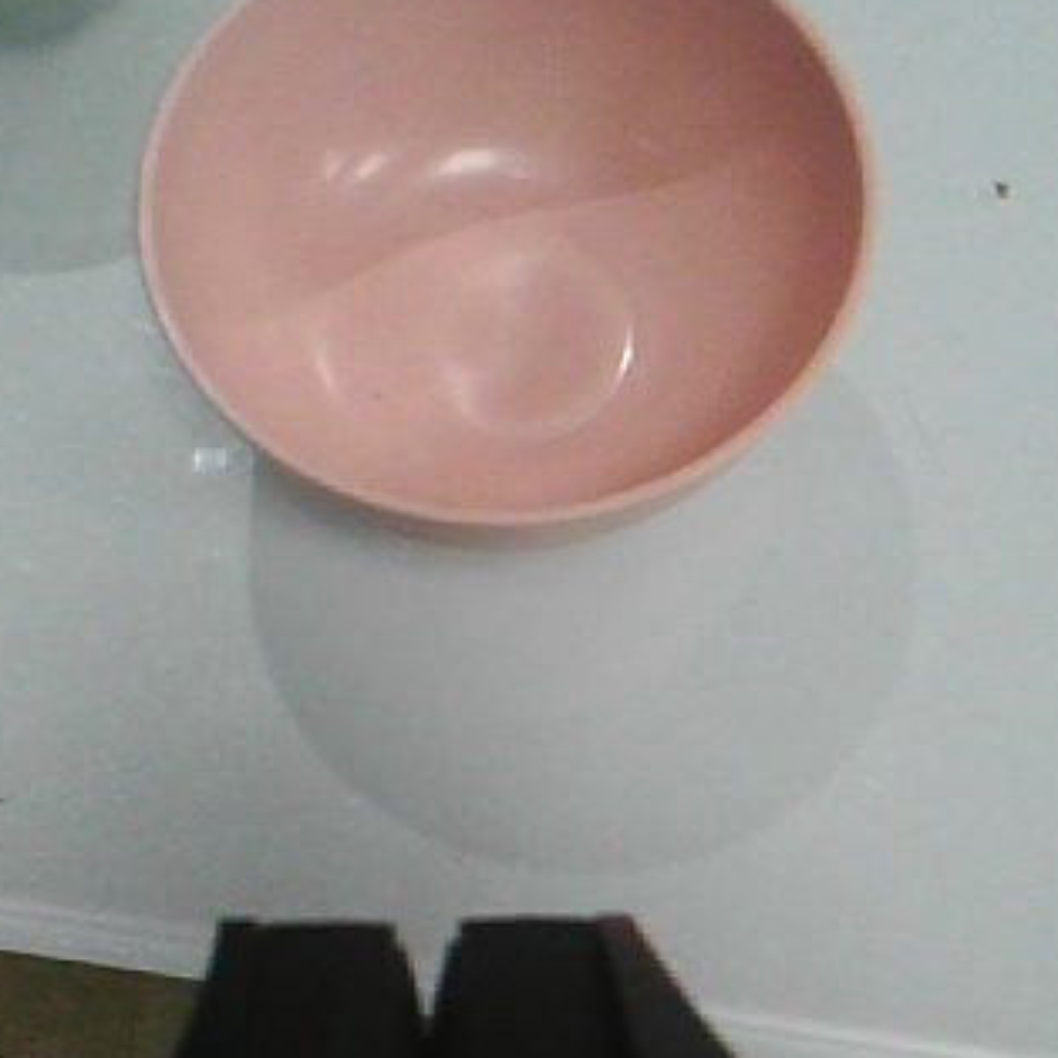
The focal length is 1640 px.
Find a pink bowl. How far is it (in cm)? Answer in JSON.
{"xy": [500, 197], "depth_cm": 35.7}
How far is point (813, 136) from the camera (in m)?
0.301
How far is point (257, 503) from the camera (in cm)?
34.4
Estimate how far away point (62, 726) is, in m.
0.327
